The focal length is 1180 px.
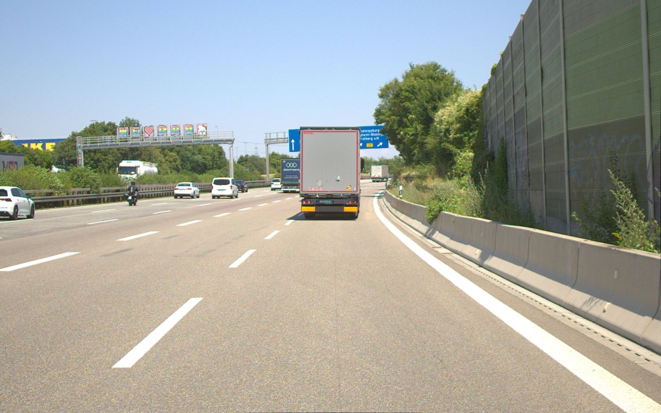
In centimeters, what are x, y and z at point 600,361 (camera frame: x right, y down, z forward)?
(237, 138, 1029)

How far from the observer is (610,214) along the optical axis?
16.4 metres

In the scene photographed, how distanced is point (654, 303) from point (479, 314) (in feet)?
9.17

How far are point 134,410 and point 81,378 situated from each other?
1.49m

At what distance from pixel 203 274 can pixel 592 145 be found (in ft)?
22.3

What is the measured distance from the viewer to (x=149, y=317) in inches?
537

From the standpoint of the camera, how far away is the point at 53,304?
599 inches

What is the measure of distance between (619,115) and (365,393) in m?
9.79

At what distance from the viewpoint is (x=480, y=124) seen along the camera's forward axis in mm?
51774

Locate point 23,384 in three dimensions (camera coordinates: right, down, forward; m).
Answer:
(-2.35, 1.39, 9.09)

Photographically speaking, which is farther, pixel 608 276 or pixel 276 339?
pixel 608 276

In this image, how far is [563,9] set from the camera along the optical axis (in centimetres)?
2100

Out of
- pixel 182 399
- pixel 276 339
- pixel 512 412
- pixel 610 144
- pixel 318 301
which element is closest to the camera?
pixel 512 412

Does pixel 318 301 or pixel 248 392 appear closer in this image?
pixel 248 392

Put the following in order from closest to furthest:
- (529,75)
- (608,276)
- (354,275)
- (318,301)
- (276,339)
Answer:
(276,339), (608,276), (318,301), (354,275), (529,75)

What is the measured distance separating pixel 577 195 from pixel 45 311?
9.31 m

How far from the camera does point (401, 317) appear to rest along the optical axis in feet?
45.0

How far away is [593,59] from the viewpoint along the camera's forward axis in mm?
18416

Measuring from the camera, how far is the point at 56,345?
450 inches

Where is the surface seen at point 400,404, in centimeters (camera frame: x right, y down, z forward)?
(51, 140, 825)

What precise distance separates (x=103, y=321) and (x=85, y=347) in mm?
2079

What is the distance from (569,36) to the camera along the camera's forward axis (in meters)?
20.0
